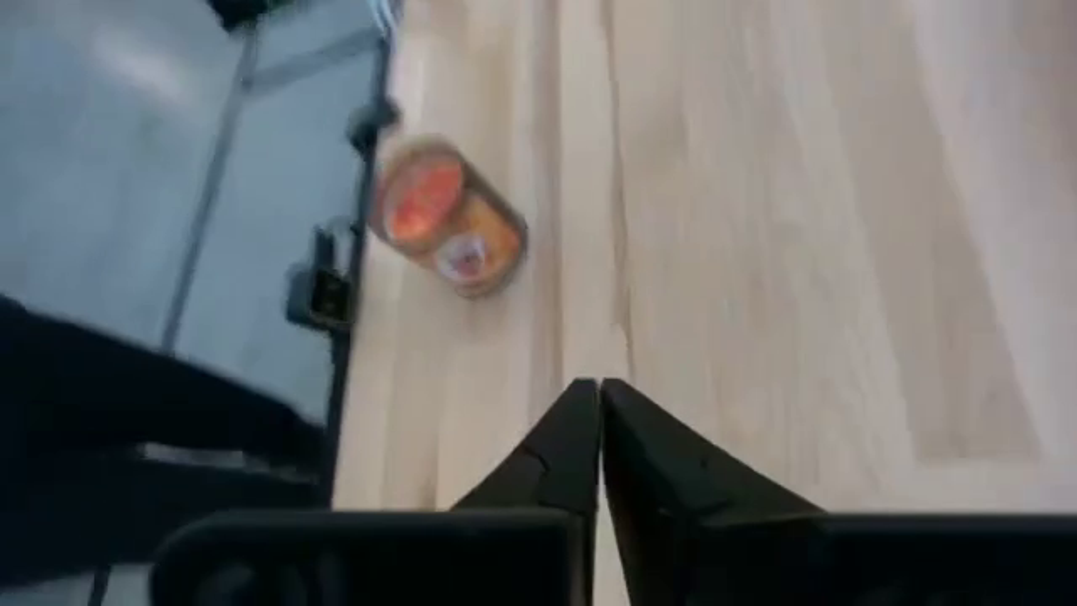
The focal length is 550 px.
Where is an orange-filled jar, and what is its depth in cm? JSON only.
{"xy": [443, 217], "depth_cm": 33.2}
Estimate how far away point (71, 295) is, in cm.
236.4
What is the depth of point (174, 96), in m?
2.586
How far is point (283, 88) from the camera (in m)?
2.214
